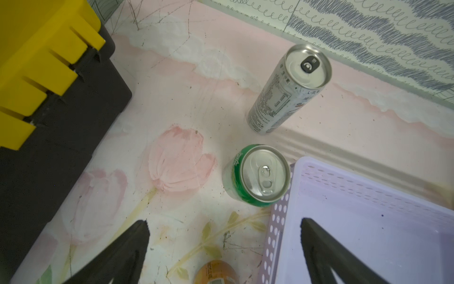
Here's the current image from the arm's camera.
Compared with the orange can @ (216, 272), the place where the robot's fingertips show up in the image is higher.
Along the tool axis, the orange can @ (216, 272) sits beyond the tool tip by 4.2 cm.
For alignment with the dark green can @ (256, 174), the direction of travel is right.
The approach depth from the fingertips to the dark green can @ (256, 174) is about 6.9 cm.
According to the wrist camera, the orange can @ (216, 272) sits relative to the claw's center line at 13.7 cm down.
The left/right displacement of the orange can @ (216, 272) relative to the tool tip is 0.9 cm to the left.
